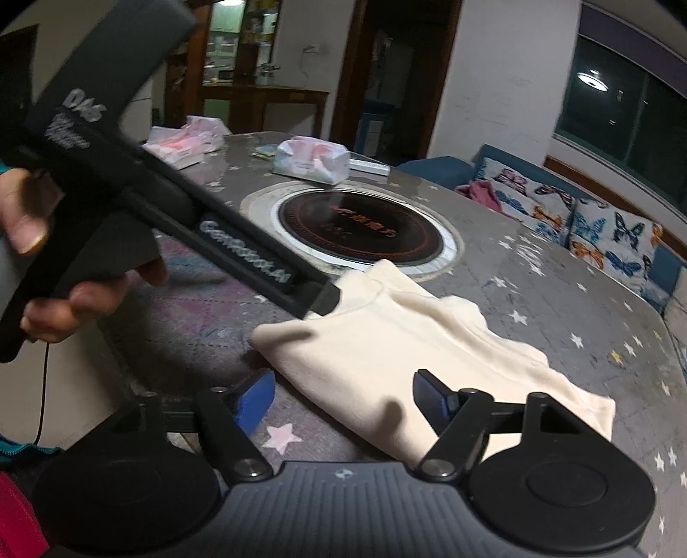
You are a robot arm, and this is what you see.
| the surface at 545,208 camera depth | 4.9 ft |
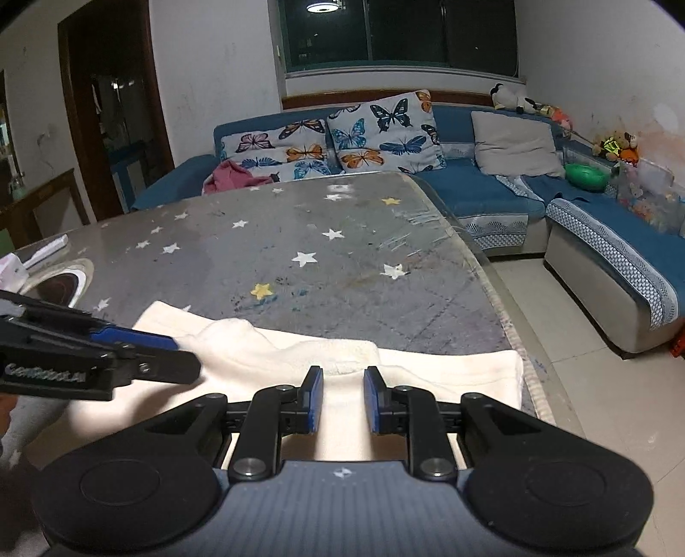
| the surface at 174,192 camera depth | 3.9 ft |
